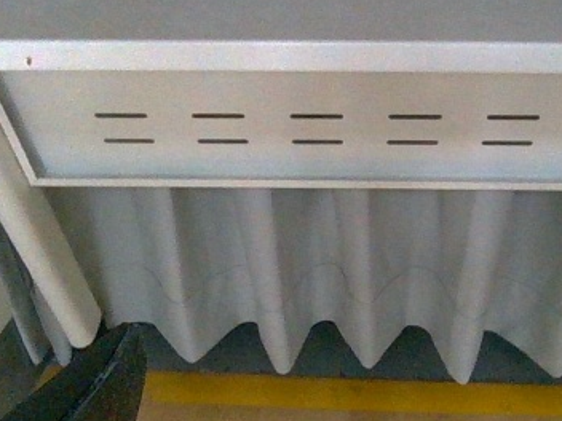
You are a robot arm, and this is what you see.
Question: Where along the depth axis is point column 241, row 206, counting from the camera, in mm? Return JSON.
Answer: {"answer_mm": 671}

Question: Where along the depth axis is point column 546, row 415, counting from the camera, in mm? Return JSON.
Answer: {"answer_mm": 762}

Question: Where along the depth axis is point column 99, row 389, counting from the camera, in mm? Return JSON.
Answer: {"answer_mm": 86}

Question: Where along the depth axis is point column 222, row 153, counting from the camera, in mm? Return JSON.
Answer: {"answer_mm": 593}

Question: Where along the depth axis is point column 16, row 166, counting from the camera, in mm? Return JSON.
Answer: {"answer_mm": 585}

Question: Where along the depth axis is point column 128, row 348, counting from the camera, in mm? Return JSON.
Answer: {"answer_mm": 95}

